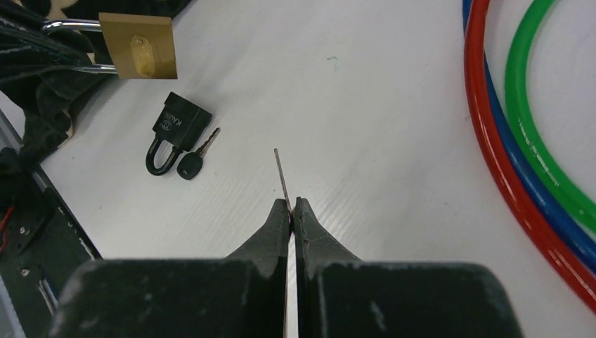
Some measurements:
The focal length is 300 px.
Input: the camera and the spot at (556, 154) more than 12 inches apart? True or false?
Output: false
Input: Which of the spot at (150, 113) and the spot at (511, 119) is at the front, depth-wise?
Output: The spot at (511, 119) is closer to the camera.
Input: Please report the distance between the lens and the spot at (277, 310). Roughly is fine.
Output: It's 2 inches away.
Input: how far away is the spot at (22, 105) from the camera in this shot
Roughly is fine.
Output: Its depth is about 16 inches.
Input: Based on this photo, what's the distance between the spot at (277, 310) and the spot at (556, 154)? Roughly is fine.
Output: Best guess: 9 inches.
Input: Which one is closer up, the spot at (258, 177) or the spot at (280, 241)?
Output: The spot at (280, 241) is in front.
